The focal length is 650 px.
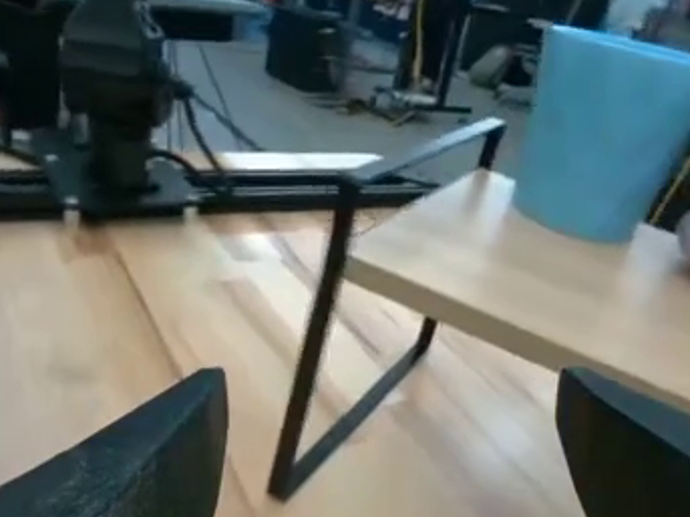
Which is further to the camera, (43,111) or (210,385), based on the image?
(43,111)

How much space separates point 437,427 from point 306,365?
6.05 inches

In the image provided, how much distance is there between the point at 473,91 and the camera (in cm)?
538.4

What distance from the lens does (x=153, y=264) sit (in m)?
0.538

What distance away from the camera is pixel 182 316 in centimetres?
47.7

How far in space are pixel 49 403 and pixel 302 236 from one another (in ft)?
1.061

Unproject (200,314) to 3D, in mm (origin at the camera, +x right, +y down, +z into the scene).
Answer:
(-108, 42, 485)

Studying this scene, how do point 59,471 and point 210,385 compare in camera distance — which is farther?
point 210,385

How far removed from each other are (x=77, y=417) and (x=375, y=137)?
375.3 cm

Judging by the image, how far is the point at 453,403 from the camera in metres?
0.444

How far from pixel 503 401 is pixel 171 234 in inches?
12.87

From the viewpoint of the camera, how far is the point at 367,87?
15.973 ft

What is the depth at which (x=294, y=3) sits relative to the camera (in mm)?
4772

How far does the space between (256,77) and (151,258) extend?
4.653 meters

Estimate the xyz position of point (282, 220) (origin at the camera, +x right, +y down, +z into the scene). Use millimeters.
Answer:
(-65, -39, 674)

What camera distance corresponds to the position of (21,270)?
49.2cm

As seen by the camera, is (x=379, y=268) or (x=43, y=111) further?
(x=43, y=111)

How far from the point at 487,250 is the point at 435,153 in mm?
56

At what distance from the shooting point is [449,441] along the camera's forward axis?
1.338 feet

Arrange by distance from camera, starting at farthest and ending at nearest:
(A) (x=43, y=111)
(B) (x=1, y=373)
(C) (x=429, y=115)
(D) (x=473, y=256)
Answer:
(C) (x=429, y=115)
(A) (x=43, y=111)
(B) (x=1, y=373)
(D) (x=473, y=256)

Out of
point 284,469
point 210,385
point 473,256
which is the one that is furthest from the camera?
point 284,469

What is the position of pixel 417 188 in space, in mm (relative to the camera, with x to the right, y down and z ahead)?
(86, -84, 786)

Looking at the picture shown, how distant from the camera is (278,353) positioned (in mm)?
458
